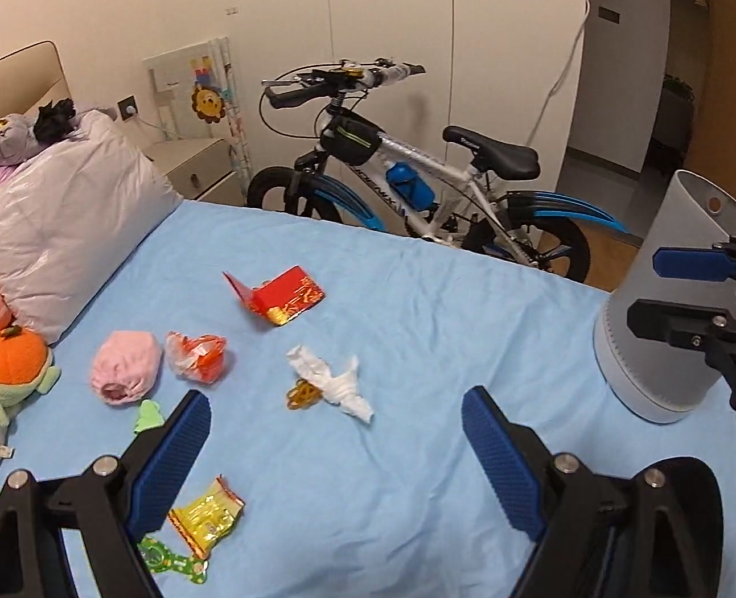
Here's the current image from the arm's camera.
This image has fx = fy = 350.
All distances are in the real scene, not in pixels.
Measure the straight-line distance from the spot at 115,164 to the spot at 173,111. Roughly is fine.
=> distance from the spot at 115,164 to the spot at 173,111 is roughly 857 mm
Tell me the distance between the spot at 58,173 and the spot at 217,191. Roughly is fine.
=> Measured point to point, the spot at 58,173 and the spot at 217,191 are 829 mm apart.
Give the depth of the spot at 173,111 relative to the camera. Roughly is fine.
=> The spot at 173,111 sits 1164 mm from the camera.
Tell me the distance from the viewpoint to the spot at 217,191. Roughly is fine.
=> The spot at 217,191 has a depth from the camera of 1230 mm.
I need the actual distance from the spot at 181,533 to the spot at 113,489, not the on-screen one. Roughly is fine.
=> The spot at 181,533 and the spot at 113,489 are 324 mm apart.
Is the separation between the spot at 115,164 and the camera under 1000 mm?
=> Yep.
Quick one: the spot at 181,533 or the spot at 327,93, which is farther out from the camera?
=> Between the spot at 181,533 and the spot at 327,93, the one that lies farther from the camera is the spot at 327,93.
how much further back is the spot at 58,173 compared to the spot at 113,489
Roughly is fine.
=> Compared with the spot at 113,489, the spot at 58,173 is farther from the lens by 365 mm.
